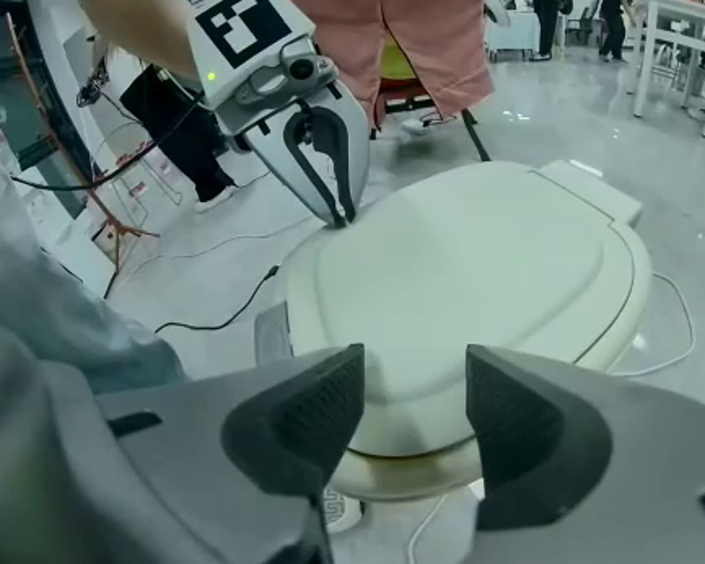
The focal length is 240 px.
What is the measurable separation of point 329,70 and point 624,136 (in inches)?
59.08

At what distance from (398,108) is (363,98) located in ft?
0.448

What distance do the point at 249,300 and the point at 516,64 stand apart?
3.554 m

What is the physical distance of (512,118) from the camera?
976 millimetres

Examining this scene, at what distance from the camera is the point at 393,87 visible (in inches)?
33.07

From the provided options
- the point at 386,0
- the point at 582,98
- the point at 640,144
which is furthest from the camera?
the point at 582,98

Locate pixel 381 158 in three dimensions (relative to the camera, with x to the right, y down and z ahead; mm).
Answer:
(124, -598, 1100)

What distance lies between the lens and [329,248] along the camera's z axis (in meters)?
0.193

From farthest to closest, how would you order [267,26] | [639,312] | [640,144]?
[640,144]
[267,26]
[639,312]

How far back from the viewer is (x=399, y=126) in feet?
4.203

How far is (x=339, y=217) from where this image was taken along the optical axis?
19.5 centimetres

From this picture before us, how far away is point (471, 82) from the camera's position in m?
0.544

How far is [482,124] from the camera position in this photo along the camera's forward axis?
40.16 inches

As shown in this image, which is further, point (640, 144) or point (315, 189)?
point (640, 144)

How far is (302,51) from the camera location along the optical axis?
0.129m

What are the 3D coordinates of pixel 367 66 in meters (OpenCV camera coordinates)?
(0.007, -0.627, 0.559)

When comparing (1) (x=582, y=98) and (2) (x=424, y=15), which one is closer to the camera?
(2) (x=424, y=15)

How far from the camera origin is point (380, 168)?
1.045 meters

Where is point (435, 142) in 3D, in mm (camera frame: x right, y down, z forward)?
(391, -689, 1037)

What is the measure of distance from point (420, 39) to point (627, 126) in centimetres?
131.9

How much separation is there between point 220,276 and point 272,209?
37.4 centimetres

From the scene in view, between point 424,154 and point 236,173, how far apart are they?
4.328 ft

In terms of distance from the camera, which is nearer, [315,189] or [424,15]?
[315,189]
